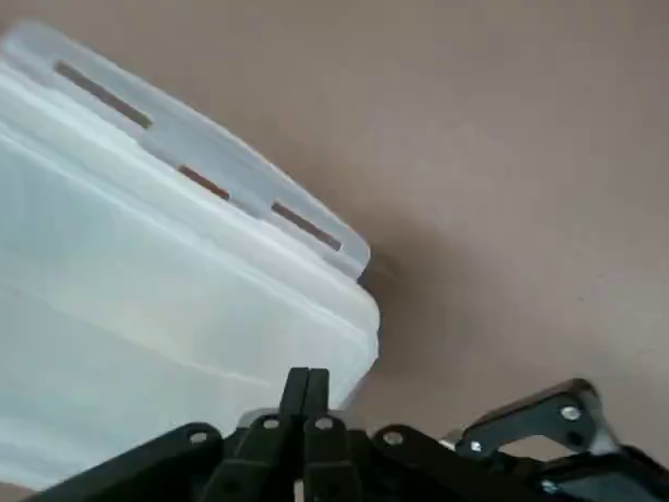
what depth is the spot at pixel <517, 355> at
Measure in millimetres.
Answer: 391 millimetres.
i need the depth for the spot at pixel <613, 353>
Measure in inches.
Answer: 16.6 inches.
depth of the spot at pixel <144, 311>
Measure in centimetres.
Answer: 21.6 centimetres.
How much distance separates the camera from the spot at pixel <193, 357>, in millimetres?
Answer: 235 millimetres.
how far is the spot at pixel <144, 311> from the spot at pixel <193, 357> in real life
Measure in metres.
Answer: 0.040 metres.
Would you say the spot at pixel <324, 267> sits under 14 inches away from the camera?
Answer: Yes.
